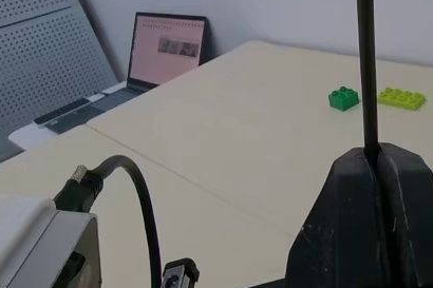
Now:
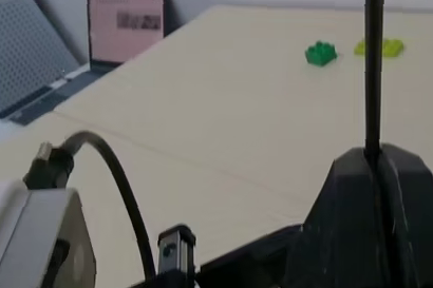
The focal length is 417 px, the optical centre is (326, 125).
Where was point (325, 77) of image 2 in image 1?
[346, 122]
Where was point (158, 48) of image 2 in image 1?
[192, 75]
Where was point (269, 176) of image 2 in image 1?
[278, 213]
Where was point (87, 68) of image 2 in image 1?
[123, 85]
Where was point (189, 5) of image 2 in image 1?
[227, 38]
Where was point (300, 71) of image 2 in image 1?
[322, 114]
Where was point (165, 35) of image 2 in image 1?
[200, 63]
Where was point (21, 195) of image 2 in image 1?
[48, 213]
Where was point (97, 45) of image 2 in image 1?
[137, 66]
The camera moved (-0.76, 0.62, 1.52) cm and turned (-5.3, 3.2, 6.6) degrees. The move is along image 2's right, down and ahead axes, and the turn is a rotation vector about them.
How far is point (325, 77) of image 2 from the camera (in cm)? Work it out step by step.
Match in image 1: (346, 122)
Lens distortion: small
Corrected for the turn = (346, 122) rotated by (5.3, -3.2, -6.6) degrees = (320, 82)
Disparity in x = 320 - 325 = -5 px, too small to triangulate
Depth by eye ≈ 55.5 cm
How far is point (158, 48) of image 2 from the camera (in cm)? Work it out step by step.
Match in image 1: (192, 75)
Lens distortion: small
Corrected for the turn = (192, 75) rotated by (5.3, -3.2, -6.6) degrees = (156, 52)
Disparity in y = 52 - 48 = 4 px, too small to triangulate
Depth by eye ≈ 75.3 cm
